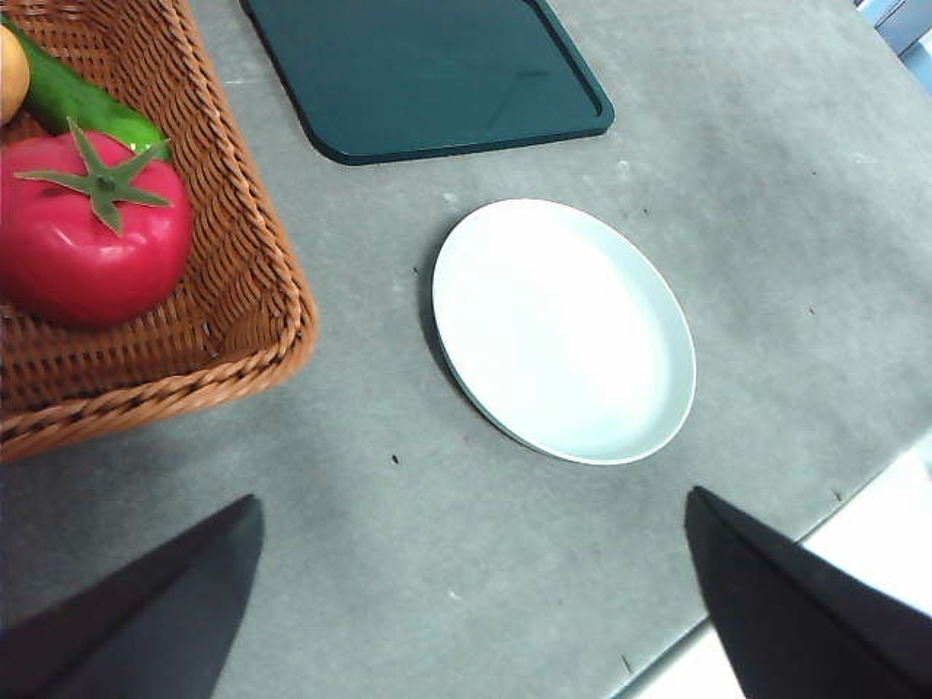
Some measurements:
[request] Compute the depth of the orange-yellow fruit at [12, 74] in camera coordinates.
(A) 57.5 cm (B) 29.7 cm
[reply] (B) 29.7 cm
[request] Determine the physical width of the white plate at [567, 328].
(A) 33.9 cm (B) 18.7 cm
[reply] (B) 18.7 cm
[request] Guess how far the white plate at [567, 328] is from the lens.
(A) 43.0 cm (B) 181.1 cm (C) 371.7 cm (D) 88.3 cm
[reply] (A) 43.0 cm
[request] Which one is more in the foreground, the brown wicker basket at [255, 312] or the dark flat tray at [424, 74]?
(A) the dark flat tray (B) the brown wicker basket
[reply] (B) the brown wicker basket
